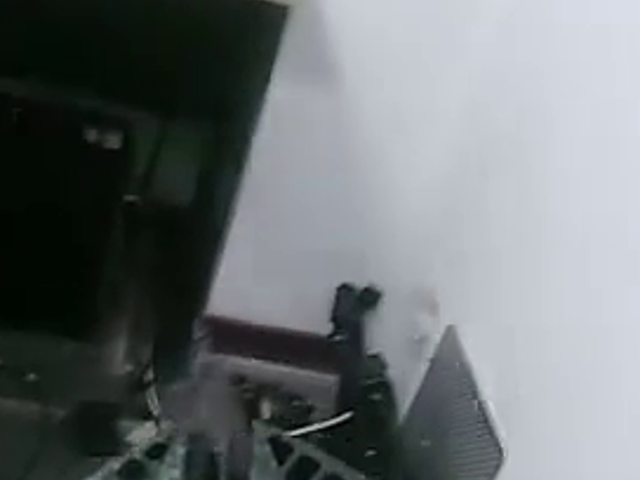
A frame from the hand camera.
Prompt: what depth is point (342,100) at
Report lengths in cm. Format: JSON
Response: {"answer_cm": 166.5}

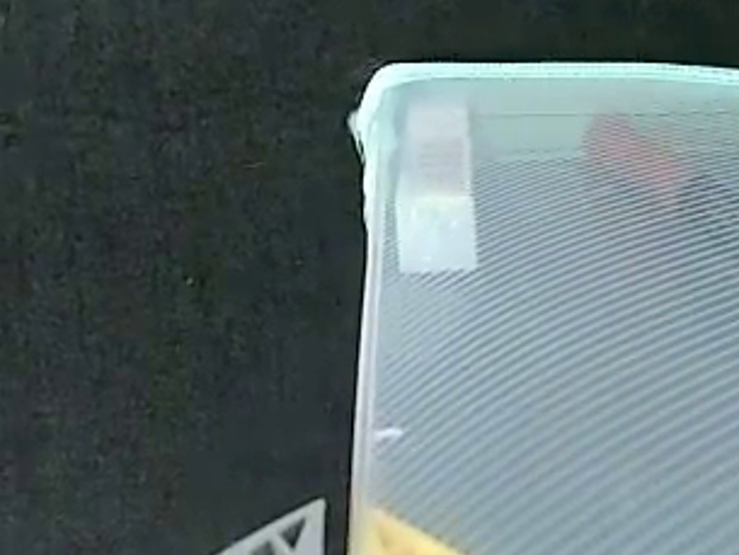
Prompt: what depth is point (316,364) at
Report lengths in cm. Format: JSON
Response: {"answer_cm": 29.4}

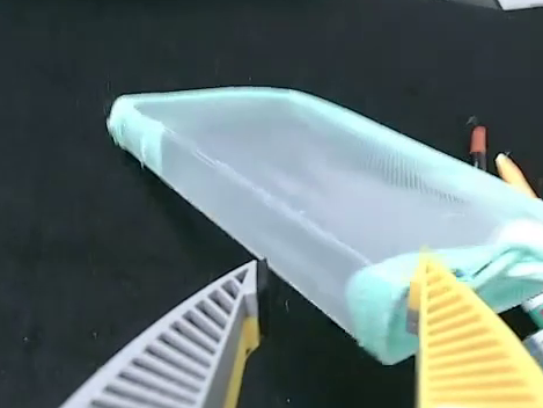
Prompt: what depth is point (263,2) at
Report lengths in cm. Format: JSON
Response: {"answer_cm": 46.2}

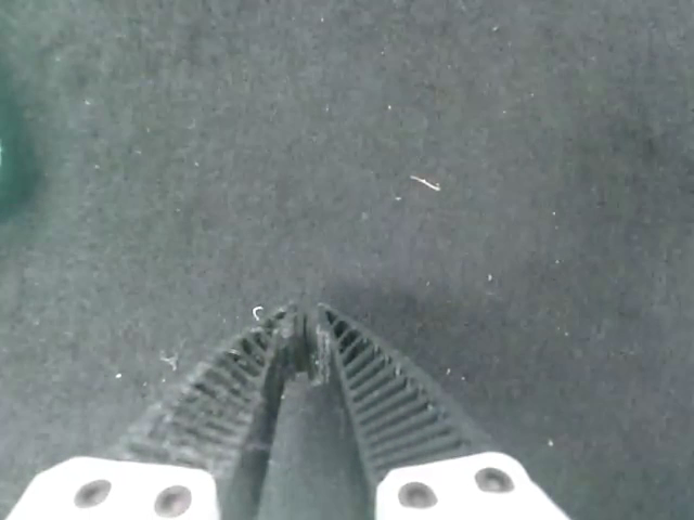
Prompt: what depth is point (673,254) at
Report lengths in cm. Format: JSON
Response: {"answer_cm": 16.1}

